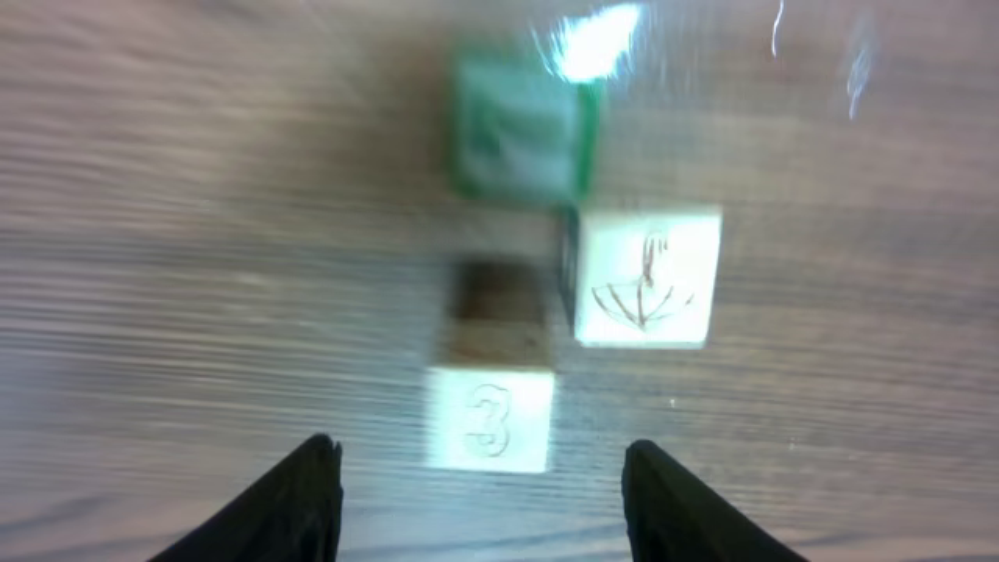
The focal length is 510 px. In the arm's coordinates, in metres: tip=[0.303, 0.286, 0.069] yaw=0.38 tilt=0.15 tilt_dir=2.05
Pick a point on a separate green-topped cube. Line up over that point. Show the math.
Separate green-topped cube: pixel (525, 111)
Going straight down, the gripper lands at: (497, 377)
Error right in the picture ≈ 0.005 m
Error up in the picture ≈ 0.065 m
Picture right, in the arm's axes = (cos(yaw), sin(yaw)) = (cos(0.38), sin(0.38)) = (0.929, 0.371)
Picture up, in the arm's axes = (-sin(yaw), cos(yaw)) = (-0.371, 0.929)
Move = error right × picture right + error up × picture up = 0.005 × (0.929, 0.371) + 0.065 × (-0.371, 0.929) = (-0.019, 0.062) m
New position = tip + move = (0.303, 0.286) + (-0.019, 0.062) = (0.284, 0.348) m
Distance to move = √((-0.019)² + 0.062²) = 0.065 m
Lined up already (within 0.02 m)? 0.065 ≥ 0.02, so no
